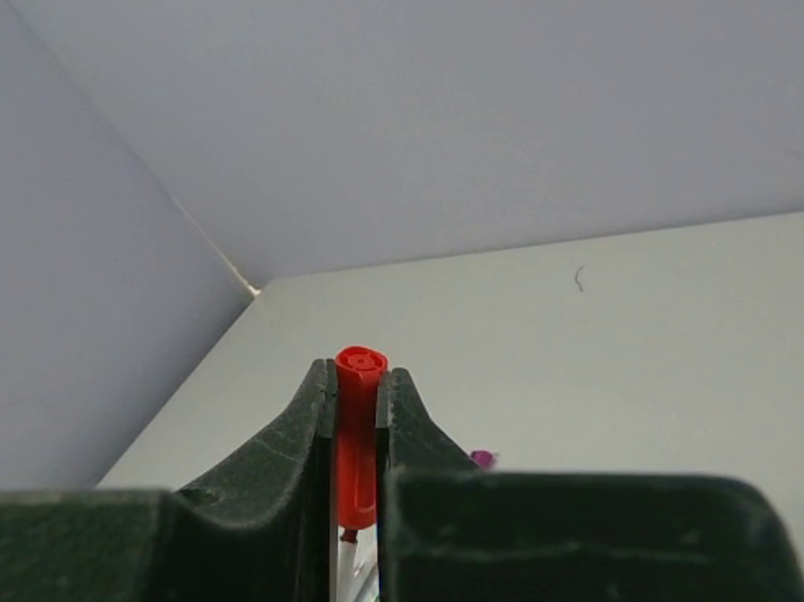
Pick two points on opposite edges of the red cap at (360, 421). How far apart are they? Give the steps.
Physical size ≈ 4.4 cm
Endpoints: (360, 346), (360, 529)
Size in pixels = 529 - 346 = 183 px
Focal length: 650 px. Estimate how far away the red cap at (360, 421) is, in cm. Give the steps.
Depth = focal length * physical size / size in pixels = 650 * 4.4 / 183 = 15.6 cm
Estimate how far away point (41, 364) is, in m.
0.734
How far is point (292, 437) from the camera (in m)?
0.099
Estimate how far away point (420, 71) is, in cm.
55.6
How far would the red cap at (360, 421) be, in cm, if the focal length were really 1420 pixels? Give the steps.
Depth = focal length * physical size / size in pixels = 1420 * 4.4 / 183 = 34.1 cm
